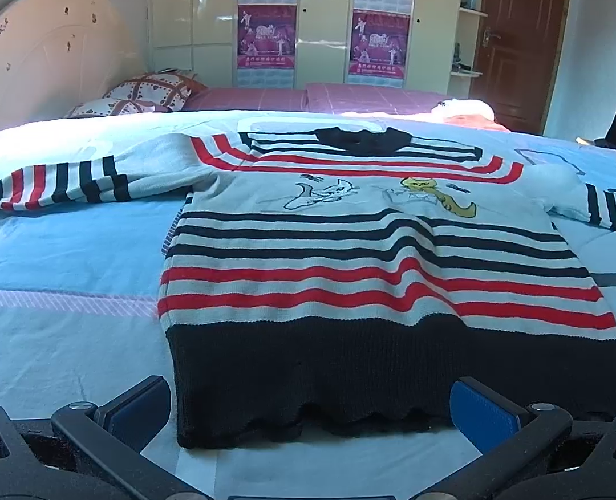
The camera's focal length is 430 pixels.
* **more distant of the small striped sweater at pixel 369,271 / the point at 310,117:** The point at 310,117
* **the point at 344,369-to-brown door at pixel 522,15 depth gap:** 2.68 meters
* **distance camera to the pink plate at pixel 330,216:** No pink plate in view
